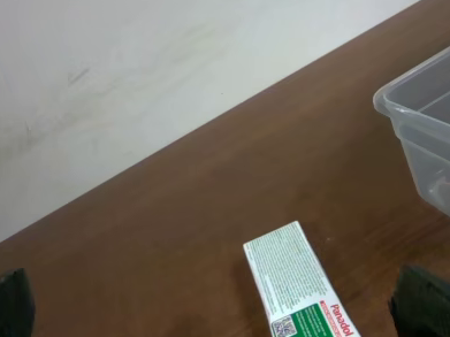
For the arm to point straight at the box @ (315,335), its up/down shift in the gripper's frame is 12.6 cm down.
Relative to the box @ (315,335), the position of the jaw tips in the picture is higher.
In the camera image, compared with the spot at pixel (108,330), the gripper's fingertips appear higher.
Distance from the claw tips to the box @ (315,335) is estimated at 16.3 cm.
